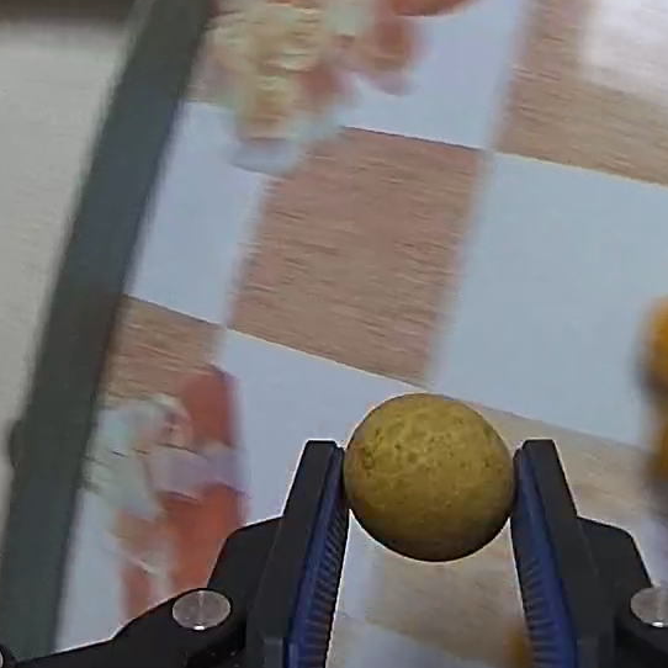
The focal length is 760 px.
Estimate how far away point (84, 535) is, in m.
0.220
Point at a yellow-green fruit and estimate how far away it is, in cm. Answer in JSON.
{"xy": [427, 477], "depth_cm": 10.9}
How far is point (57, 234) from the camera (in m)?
0.238
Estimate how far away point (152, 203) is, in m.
0.232
